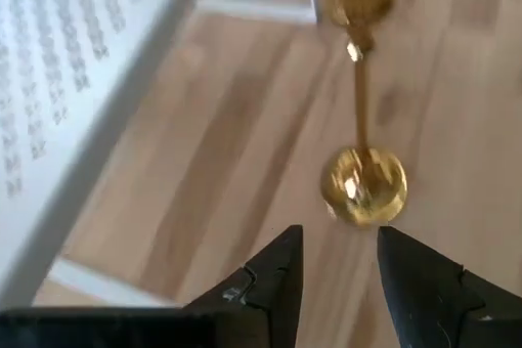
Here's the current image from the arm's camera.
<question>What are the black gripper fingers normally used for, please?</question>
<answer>Grasping and holding objects</answer>
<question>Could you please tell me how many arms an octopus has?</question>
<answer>An octopus has eight arms.</answer>
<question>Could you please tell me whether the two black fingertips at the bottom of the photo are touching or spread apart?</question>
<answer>The two black fingertips are spread apart, with a gap between them.</answer>
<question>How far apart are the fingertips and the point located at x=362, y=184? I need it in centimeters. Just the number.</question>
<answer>15.5</answer>
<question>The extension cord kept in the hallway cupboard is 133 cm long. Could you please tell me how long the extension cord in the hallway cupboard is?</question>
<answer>The extension cord is 133 cm long.</answer>
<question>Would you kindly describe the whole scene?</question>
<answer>A shiny gold object with a slim stem and a rounded, spoon-like end lies on a striped wooden surface. A pale object with rows of small dark marks is at the upper left, and some white strips are also visible. Black gripper fingers reach in from the bottom, and the picture is rather blurry.</answer>
